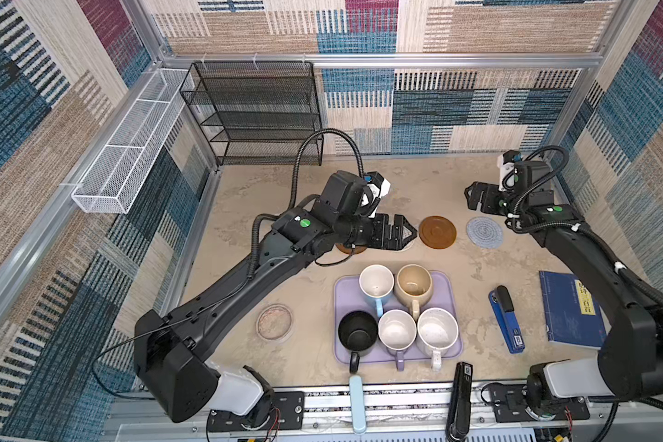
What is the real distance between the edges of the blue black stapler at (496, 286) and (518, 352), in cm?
15.1
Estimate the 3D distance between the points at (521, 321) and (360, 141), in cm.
73.3
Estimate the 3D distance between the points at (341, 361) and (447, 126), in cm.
79.4
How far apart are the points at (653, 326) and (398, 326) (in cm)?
52.4
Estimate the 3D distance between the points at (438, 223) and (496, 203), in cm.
29.7
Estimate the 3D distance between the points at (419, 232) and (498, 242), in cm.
22.5
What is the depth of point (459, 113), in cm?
114.7
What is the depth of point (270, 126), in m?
1.16
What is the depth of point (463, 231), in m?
1.04
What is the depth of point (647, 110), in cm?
81.7
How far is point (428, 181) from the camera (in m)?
1.17
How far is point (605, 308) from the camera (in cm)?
48.6
